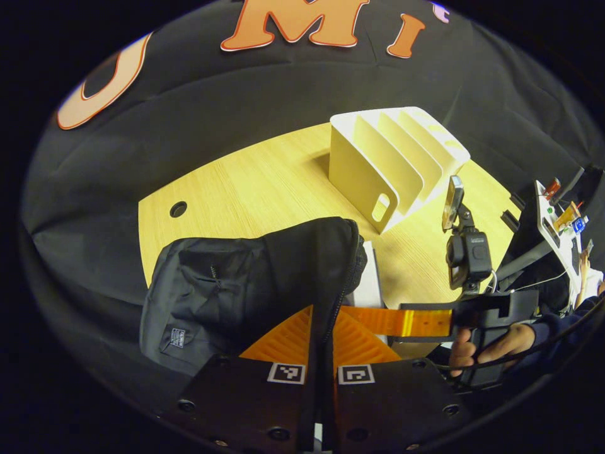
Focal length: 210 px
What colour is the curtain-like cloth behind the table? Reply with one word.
Black

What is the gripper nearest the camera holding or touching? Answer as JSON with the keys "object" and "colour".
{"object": "bag", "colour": "black"}

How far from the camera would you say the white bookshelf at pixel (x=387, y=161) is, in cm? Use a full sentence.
Looking through the camera, the white bookshelf at pixel (x=387, y=161) is about 34.5 cm away.

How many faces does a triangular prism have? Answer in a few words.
Five faces

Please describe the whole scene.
A light wooden table stands in front of dark cloth with large orange letters on it, and it holds a black bag and a white file organiser with slots. Orange gripper fingers reach in from the bottom of the view by the bag. On the right, a person's hand holds another device with a camera and an orange finger.

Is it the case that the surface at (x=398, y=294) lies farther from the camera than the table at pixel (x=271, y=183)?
No

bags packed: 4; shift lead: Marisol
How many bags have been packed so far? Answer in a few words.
4 bags

